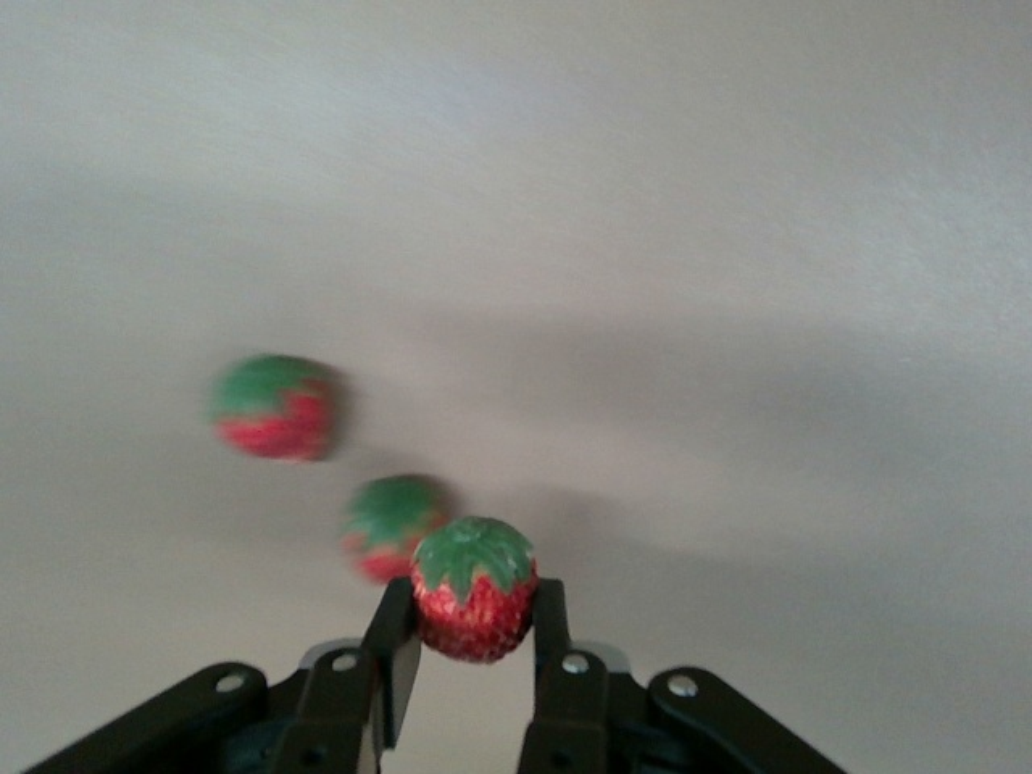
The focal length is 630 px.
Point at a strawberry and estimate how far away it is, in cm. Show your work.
Pixel: (474, 568)
Edge pixels: (474, 516), (474, 661)
Apparent size = 661 - 516 = 145 px
Physical size ≈ 3.4 cm
Depth = focal length × physical size / apparent size = 630 × 3.4 / 145 = 14.8 cm
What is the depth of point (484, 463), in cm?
20.3
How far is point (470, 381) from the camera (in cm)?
19.6
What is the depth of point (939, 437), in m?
0.189
